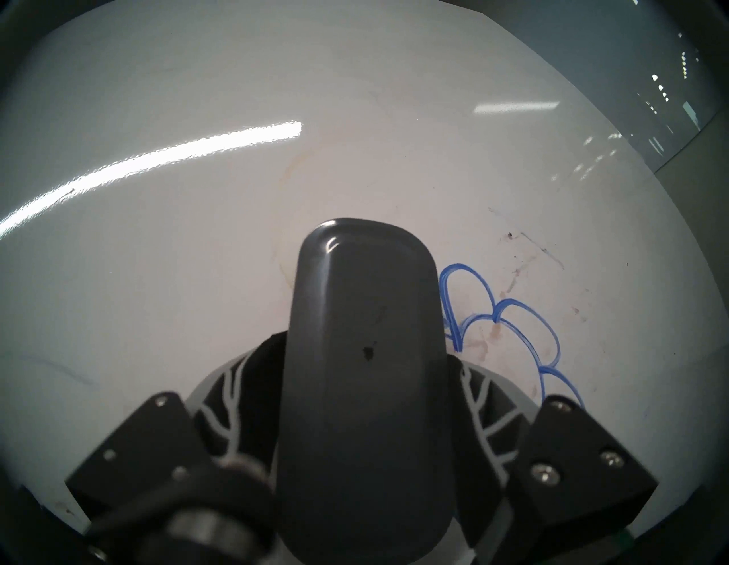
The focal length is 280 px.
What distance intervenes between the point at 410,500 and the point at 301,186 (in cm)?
14.7

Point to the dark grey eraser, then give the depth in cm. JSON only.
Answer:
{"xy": [362, 295], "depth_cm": 9.8}

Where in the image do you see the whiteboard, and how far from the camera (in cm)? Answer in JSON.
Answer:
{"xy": [197, 276], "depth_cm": 11.3}

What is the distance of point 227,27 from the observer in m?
0.207

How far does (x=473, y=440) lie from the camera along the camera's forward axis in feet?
0.227

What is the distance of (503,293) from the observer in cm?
16.0

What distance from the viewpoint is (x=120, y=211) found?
0.372 feet

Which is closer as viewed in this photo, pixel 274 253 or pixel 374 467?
pixel 374 467

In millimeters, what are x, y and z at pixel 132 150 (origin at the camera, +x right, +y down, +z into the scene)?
(-126, -71, 128)

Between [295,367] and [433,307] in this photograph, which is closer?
[295,367]

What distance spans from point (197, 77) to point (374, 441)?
0.240m

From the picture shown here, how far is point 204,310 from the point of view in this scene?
0.356 ft

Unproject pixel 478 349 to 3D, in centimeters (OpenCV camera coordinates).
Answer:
(5.9, 3.5, 13.9)

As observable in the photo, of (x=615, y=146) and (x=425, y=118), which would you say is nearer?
(x=425, y=118)

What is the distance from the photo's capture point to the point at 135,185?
121 mm

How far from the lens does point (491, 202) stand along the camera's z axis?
0.638ft

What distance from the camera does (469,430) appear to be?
0.073 meters

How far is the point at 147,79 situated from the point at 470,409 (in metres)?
0.265

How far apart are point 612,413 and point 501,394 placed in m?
0.146
